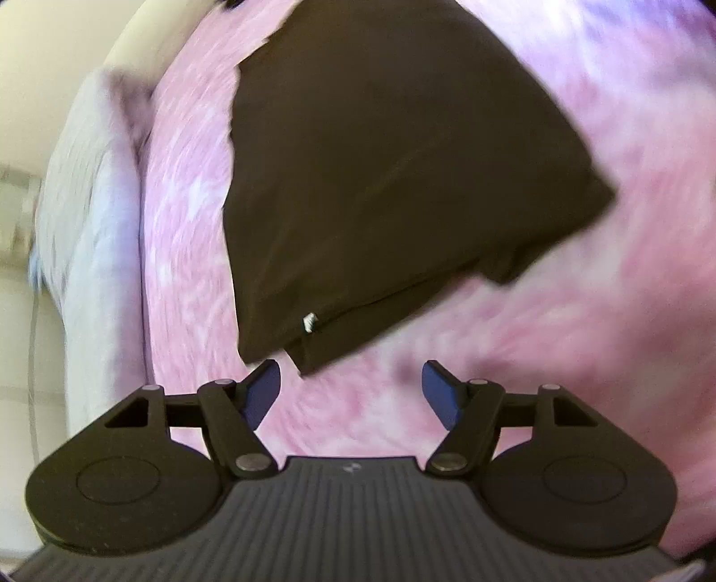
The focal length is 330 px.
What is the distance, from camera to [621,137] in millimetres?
113

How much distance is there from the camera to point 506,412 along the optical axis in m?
0.09

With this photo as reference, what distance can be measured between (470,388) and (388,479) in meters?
0.05

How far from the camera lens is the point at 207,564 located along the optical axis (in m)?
0.04

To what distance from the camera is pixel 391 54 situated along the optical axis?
0.20 m

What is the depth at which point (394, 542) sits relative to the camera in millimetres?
44

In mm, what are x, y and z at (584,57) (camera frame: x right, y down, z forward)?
(135, -142, 123)

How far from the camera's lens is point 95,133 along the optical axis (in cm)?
56.0

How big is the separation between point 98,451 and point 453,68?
251 millimetres

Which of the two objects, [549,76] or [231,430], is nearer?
[231,430]

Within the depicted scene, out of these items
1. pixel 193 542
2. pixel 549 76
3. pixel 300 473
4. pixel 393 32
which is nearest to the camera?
pixel 193 542

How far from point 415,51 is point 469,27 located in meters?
0.04

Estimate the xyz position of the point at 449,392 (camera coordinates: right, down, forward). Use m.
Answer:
(0.029, 0.030, 0.099)

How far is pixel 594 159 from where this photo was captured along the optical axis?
4.90 inches

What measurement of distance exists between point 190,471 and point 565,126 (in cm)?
20.7

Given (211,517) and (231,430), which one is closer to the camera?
(211,517)

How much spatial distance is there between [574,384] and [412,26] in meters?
0.27

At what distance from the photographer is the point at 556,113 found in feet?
0.45

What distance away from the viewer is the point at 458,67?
170 millimetres

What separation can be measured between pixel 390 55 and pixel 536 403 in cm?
24.4

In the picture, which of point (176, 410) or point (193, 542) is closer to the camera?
point (193, 542)

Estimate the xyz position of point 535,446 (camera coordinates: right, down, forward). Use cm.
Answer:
(4.0, 3.4, 6.2)

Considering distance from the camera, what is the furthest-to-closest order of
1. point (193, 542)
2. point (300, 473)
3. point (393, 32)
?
point (393, 32)
point (300, 473)
point (193, 542)
